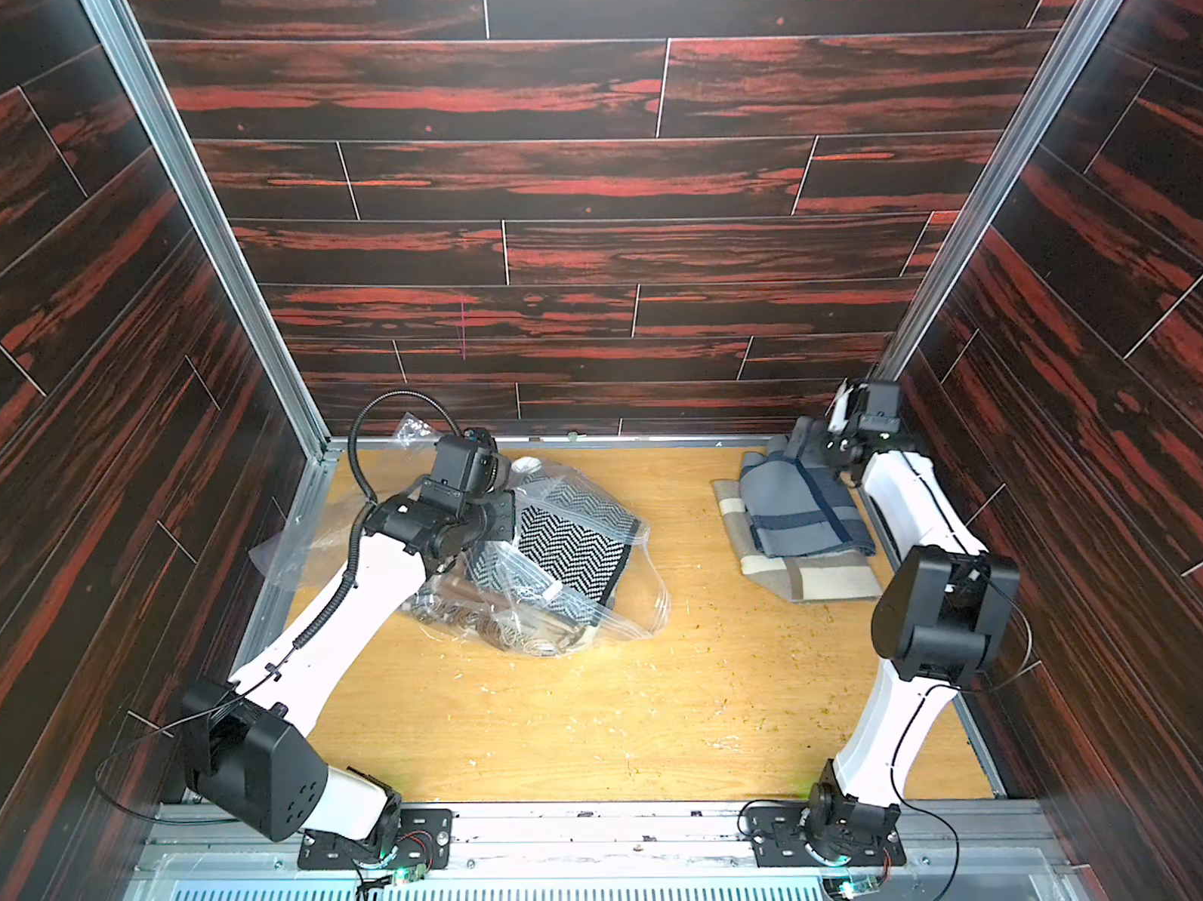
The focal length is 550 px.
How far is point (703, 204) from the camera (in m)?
0.840
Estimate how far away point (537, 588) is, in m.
0.795
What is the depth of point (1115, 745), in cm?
66.6
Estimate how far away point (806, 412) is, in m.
1.201
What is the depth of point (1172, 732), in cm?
60.4
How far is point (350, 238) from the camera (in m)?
0.892
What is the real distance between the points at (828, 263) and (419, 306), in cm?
70.3
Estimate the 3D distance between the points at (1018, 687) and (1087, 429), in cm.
38.1
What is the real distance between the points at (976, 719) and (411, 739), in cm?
90.4
